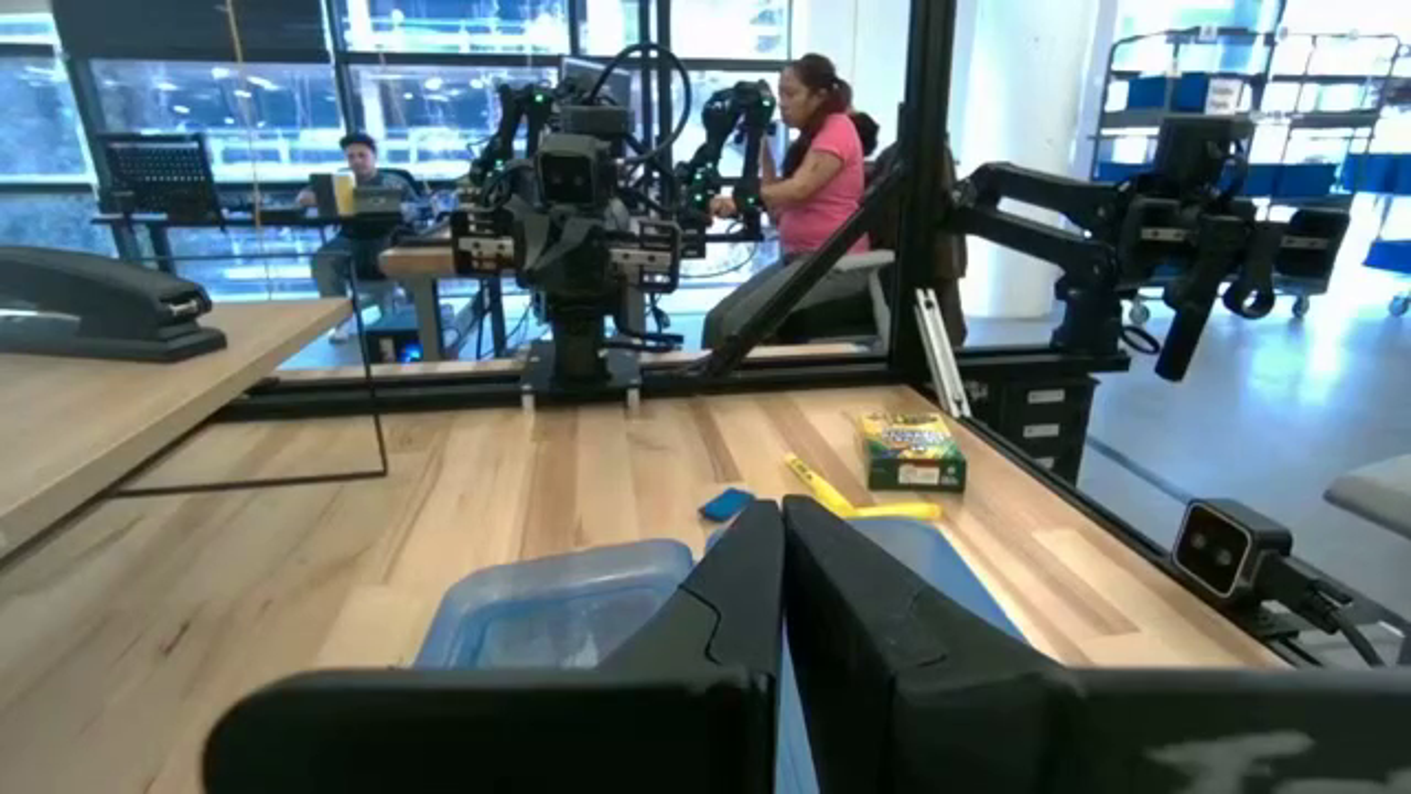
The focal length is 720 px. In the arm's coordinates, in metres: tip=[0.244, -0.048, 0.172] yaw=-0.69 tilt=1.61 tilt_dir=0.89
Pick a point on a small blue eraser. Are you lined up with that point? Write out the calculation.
Small blue eraser: at (713, 506)
Spot straight below the gripper: below the picture
Error right in the picture ≈ -0.012 m
Error up in the picture ≈ 0.380 m
Picture right, in the arm's axes = (cos(yaw), sin(yaw)) = (cos(-0.69), sin(-0.69)) = (0.771, -0.637)
Picture up, in the arm's axes = (-sin(yaw), cos(yaw)) = (0.637, 0.771)
Move = error right × picture right + error up × picture up = -0.012 × (0.771, -0.637) + 0.380 × (0.637, 0.771) = (0.233, 0.301) m
Target = tip + move = (0.244, -0.048) + (0.233, 0.301) = (0.477, 0.253) m
Distance to move = √(0.233² + 0.301²) = 0.381 m
Lined up (within 0.02 m)? 0.381 ≥ 0.02, so no
